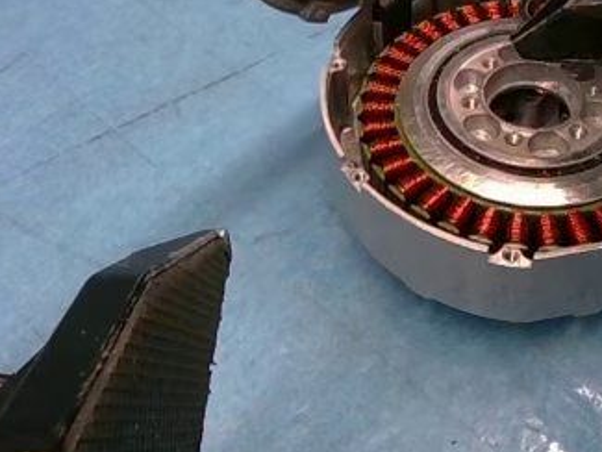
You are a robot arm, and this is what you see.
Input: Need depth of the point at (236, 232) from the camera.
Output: 6.8 inches.
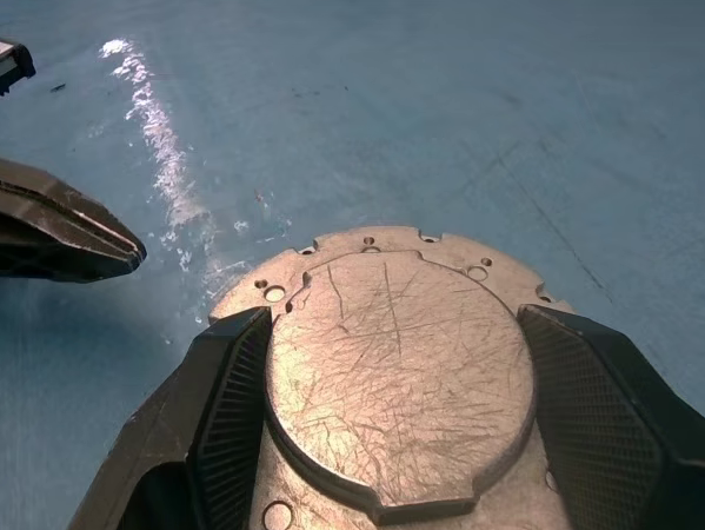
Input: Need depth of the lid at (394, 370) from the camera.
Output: 3.6 inches.
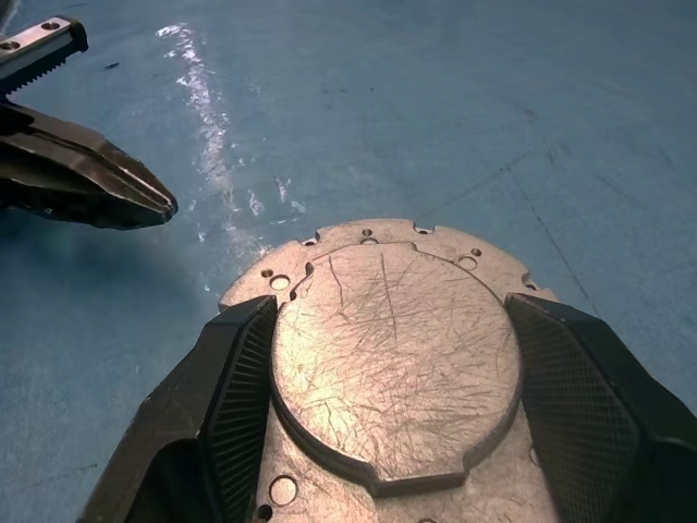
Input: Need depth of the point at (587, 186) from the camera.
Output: 7.9 inches.
